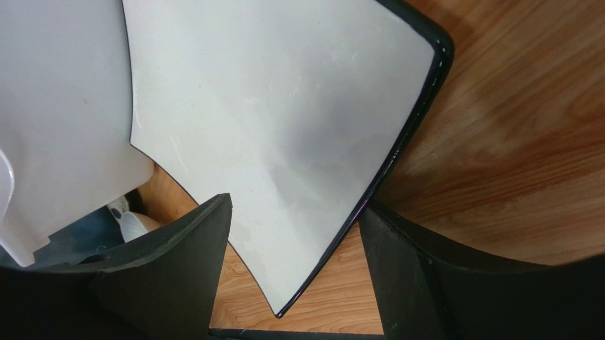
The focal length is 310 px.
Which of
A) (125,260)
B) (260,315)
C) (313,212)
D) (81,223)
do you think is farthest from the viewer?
(81,223)

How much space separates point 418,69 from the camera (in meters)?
0.102

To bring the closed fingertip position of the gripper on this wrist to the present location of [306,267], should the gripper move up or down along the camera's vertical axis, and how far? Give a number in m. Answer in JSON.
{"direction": "down", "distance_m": 0.052}

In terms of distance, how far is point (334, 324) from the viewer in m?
0.222

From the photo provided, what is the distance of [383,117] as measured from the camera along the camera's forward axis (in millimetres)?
117

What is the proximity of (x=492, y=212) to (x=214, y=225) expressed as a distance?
105mm

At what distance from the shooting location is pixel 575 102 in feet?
0.272

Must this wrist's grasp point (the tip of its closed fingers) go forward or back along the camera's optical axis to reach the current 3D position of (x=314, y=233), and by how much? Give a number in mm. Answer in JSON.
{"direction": "forward", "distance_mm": 33}

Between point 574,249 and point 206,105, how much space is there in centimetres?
19.6

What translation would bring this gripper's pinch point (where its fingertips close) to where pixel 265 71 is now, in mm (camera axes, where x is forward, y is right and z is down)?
(1, -16, -66)

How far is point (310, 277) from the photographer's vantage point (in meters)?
0.215

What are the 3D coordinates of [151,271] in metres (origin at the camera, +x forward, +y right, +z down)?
(0.071, -0.034, 0.024)

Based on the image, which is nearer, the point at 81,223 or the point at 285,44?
the point at 285,44

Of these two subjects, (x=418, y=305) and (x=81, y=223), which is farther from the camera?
(x=81, y=223)

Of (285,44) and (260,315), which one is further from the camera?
(260,315)

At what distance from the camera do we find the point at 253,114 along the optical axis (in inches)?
6.79

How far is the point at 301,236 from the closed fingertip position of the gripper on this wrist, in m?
0.051

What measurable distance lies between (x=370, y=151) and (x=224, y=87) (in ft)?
0.331

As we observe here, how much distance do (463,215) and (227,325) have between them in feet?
1.371

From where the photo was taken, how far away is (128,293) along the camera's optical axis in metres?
0.061

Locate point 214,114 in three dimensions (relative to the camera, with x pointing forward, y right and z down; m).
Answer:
(0.202, -0.056, -0.036)

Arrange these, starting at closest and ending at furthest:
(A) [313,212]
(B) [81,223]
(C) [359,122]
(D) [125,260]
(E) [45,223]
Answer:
(D) [125,260], (C) [359,122], (A) [313,212], (E) [45,223], (B) [81,223]

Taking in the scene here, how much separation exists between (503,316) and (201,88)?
0.193m

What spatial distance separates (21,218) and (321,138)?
0.752 feet

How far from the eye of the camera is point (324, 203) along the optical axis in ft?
0.537

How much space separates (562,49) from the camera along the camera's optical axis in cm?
8.0

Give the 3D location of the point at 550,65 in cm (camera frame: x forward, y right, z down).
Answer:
(8.3, 7.0, -2.9)
